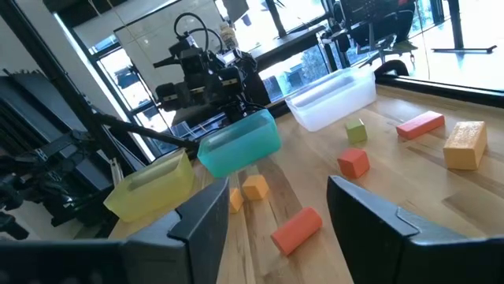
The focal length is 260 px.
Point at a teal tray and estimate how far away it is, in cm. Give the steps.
Pixel: (233, 147)
Edges: (202, 163), (275, 127)
Size in pixels = sqrt((275 - 202)**2 + (163 - 127)**2) = 81 px
True size ~ 17.6 cm
Depth = focal length * true size / size in pixels = 260 * 17.6 / 81 = 56.5 cm
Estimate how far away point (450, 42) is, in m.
2.943
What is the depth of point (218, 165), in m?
0.561
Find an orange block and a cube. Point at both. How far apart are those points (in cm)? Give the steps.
Orange block: pixel (303, 225), depth ~ 30.7 cm
Cube: pixel (466, 142), depth ~ 29.8 cm
Difference across the image ~ 21.5 cm
Depth difference = 30.7 - 29.8 = 0.9 cm
Total distance = sqrt(difference across the image**2 + depth difference**2) = sqrt(21.5**2 + 0.9**2) = 21.5 cm
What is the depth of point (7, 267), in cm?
3.7
